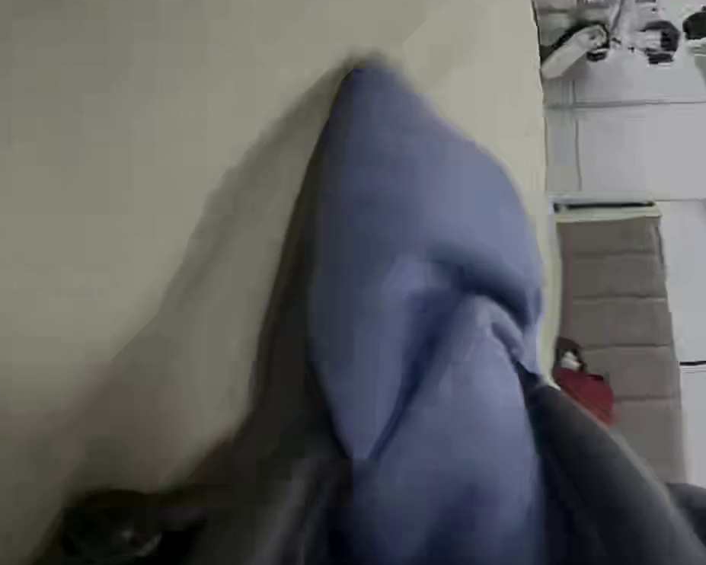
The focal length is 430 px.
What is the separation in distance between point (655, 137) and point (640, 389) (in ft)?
8.62

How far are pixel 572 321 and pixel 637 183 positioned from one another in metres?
2.09

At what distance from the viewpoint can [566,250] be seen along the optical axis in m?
1.27

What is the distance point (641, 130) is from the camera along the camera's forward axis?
8.685 feet

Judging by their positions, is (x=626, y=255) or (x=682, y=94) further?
(x=682, y=94)

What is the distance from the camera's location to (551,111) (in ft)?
10.11

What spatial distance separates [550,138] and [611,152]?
51.5cm

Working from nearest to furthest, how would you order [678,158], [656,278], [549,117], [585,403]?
1. [585,403]
2. [656,278]
3. [678,158]
4. [549,117]

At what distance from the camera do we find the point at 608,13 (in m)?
1.87

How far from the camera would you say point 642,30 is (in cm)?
174.4

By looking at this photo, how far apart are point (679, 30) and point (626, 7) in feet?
1.31

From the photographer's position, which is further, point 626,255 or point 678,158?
point 678,158

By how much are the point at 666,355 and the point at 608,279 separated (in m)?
0.30

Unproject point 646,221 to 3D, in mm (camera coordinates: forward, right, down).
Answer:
(1201, 964, -161)

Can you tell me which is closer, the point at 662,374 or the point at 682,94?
the point at 662,374

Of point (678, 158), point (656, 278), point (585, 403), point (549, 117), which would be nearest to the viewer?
point (585, 403)

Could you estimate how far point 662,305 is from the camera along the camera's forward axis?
102.5 centimetres

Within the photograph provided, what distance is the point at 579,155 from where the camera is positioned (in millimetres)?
2807

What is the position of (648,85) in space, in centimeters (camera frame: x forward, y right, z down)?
(277.2, 248.1, -157.9)

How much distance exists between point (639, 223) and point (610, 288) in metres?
0.30

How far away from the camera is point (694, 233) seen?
6.05 meters

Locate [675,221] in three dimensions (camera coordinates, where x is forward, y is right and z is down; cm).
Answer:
(635.2, 582.1, -83.2)

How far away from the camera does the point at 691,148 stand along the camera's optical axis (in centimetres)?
240.0
